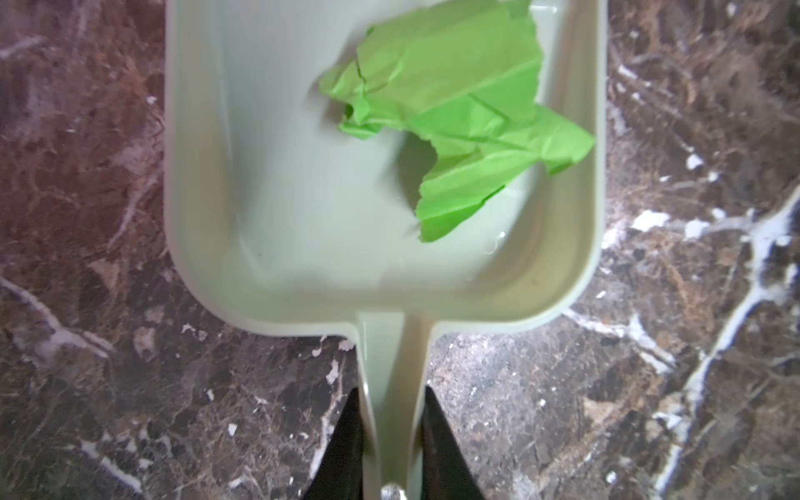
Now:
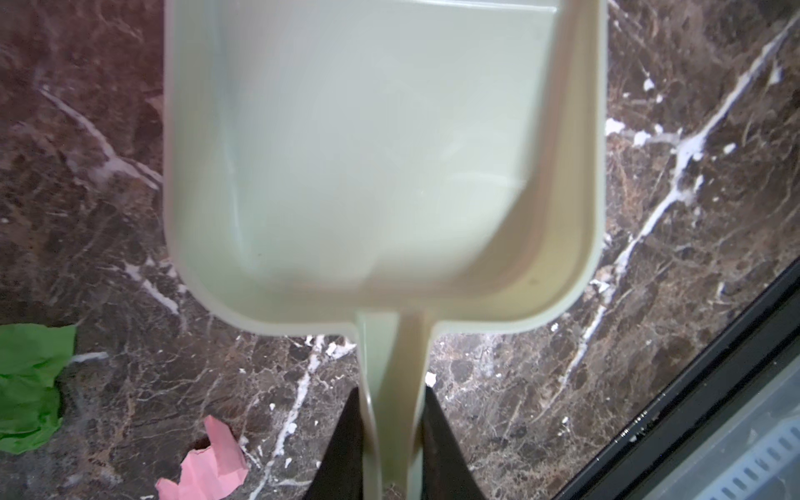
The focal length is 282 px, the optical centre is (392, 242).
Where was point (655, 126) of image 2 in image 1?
[713, 211]
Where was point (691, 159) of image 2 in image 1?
[774, 245]
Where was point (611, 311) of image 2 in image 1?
[690, 451]
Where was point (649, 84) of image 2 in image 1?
[695, 161]
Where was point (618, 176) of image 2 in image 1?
[670, 279]
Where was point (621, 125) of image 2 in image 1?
[664, 216]
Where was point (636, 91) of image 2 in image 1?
[678, 171]
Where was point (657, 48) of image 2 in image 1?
[699, 116]
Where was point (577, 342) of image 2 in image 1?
[647, 494]
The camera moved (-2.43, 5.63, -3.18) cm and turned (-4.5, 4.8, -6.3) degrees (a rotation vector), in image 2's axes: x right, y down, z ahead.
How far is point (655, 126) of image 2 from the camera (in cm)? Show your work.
Match in image 1: (713, 211)
Lens distortion: small
Corrected for the turn = (713, 211) rotated by (4.5, -4.8, 6.3) degrees = (668, 224)
Shift in y = 224 − 126 = 98 px
Pixels from centre = 224 − 242 = -18 px
Depth = (focal length × move down − pixels from centre × move ahead) ÷ shift = (282 × 5.63 − (-18) × (-3.18)) ÷ 98 = (1587.66 − 57.24) ÷ 98 = 1530.42 ÷ 98 = 15.6 cm
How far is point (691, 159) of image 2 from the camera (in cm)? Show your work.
Match in image 1: (774, 245)
Lens distortion: small
Corrected for the turn = (774, 245) rotated by (4.5, -4.8, 6.3) degrees = (712, 260)
Shift in y = 260 − 159 = 101 px
Pixels from centre = 260 − 242 = 18 px
Depth = (focal length × move down − pixels from centre × move ahead) ÷ shift = (282 × 5.63 − 18 × (-3.18)) ÷ 101 = (1587.66 − (-57.24)) ÷ 101 = 1644.9 ÷ 101 = 16.3 cm
